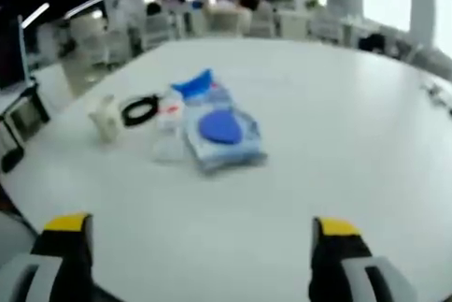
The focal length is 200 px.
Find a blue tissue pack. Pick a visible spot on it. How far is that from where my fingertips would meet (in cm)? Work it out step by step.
Where the fingertips would meet: at (215, 212), depth ≈ 12.8 cm
Blue tissue pack: at (221, 132), depth ≈ 35.4 cm
Forward = object depth - fingertip depth = 35.4 - 12.8 = 22.6 cm
Right of the fingertips ≈ 3.0 cm
Down from the fingertips ≈ -5.3 cm
Total distance = sqrt(forward^2 + right^2 + down^2) = sqrt(22.6^2 + 3.0^2 + (-5.3)^2) = 23.4 cm
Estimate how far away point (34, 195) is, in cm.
28.5
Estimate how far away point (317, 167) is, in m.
0.271
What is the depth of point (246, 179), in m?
0.279
